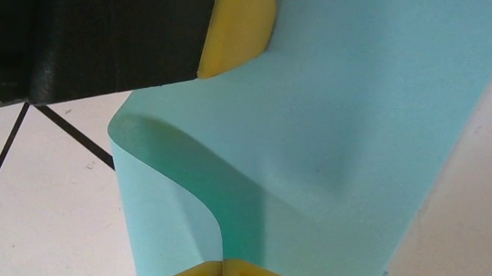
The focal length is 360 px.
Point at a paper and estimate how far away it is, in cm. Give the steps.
Pixel: (312, 149)
Edges: (115, 117), (466, 117)
Span in pixels = 466 - 115 = 351 px
Real span: about 11.2 cm
Depth = focal length * real span / span in pixels = 360 * 11.2 / 351 = 11.5 cm
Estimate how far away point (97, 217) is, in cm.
13.6
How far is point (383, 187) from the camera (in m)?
0.096
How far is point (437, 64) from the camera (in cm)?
9.3
